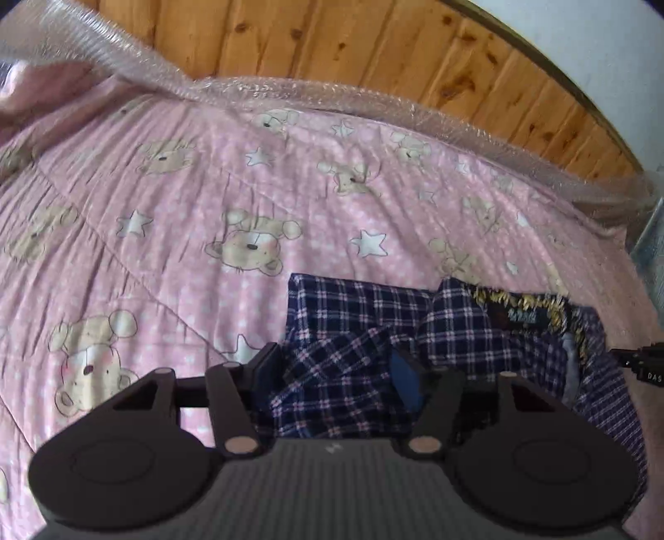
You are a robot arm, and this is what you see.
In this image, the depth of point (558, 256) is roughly 0.32 metres.
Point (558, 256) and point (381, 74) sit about 0.32 metres from each other.
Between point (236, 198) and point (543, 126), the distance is 0.47 metres.
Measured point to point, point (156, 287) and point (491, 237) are 0.29 metres apart.
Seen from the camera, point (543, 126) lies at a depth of 0.36 metres.
